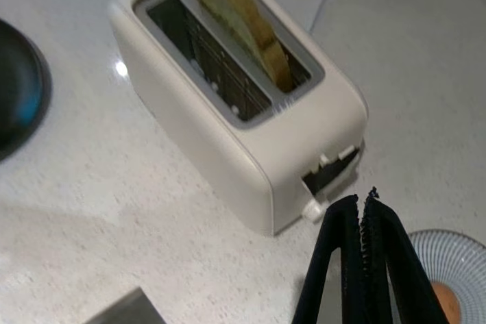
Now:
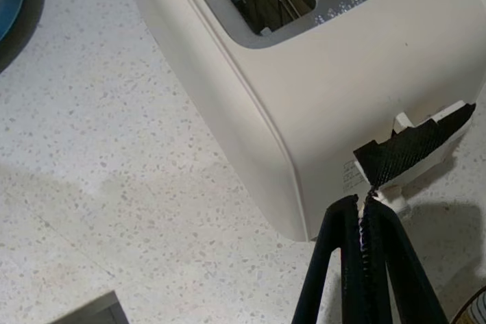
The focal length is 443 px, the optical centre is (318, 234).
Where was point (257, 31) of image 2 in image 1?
[244, 120]
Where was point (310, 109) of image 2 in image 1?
[278, 159]
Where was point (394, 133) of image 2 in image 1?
[320, 165]
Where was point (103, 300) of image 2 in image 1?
[132, 295]
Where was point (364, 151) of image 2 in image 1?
[306, 177]
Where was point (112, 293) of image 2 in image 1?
[138, 288]
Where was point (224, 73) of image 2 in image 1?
[231, 144]
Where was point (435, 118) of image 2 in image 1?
[340, 155]
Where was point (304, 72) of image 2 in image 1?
[272, 140]
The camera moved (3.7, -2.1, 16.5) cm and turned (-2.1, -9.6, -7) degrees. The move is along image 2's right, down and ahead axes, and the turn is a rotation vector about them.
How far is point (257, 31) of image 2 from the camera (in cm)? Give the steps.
Same point in image 1: (244, 120)
Lens distortion: small
With the camera's turn undone = (244, 120) rotated by (2.1, 9.6, 7) degrees = (334, 100)
Disparity in x = 334 − 257 = 77 px
Pixels from centre = 334 − 318 = 16 px
Depth = (focal length × move right − pixels from centre × move ahead) ÷ disparity = (443 × 3.7 − 16 × 16.5) ÷ 77 = (1639.1 − 264) ÷ 77 = 1375.1 ÷ 77 = 17.9 cm
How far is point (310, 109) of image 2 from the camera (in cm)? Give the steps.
Same point in image 1: (278, 159)
Lens distortion: small
With the camera's turn undone = (278, 159) rotated by (2.1, 9.6, 7) degrees = (363, 142)
Disparity in x = 363 − 310 = 53 px
Pixels from centre = 363 − 318 = 45 px
Depth = (focal length × move right − pixels from centre × move ahead) ÷ disparity = (443 × 3.7 − 45 × 16.5) ÷ 53 = (1639.1 − 742.5) ÷ 53 = 896.6 ÷ 53 = 16.9 cm
